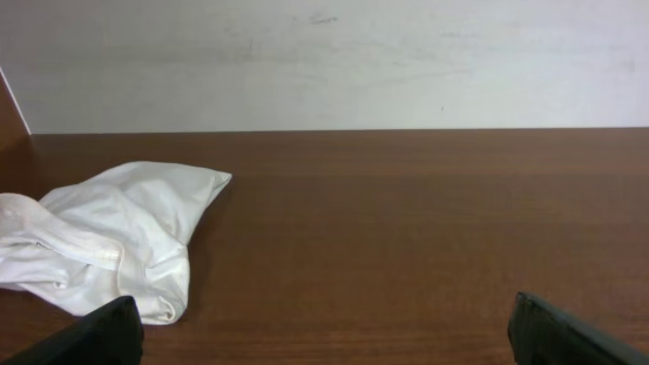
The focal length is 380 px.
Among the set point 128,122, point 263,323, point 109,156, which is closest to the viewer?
point 263,323

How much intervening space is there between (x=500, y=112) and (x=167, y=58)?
1.735ft

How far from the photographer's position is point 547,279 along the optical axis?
1.094 feet

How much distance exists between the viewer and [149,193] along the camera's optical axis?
40.0 cm

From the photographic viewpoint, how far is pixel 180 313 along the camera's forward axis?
30.5 cm

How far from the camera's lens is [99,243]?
321mm

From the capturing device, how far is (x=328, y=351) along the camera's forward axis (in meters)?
0.282

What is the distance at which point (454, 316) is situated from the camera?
0.304 m

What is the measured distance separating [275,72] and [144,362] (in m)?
0.436

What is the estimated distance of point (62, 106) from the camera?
24.93 inches

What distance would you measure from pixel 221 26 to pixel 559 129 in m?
0.550

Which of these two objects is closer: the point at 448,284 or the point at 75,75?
the point at 448,284

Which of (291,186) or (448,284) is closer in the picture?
(448,284)

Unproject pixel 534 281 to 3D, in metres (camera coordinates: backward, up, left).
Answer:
(-0.333, -0.087, -0.186)

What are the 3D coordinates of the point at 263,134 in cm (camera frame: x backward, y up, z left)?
(-62.7, 7.9, 10.0)

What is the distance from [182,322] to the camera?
1.020 feet

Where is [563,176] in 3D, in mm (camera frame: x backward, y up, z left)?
(-480, 8, -306)

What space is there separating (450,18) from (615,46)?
24.8 centimetres

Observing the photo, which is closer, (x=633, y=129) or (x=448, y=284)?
(x=448, y=284)

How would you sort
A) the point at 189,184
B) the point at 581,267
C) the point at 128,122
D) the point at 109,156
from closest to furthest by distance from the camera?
the point at 581,267 < the point at 189,184 < the point at 109,156 < the point at 128,122

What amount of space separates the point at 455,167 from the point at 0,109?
2.325ft

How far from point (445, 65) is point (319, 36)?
193mm

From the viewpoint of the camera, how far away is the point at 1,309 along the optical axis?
32.8 cm
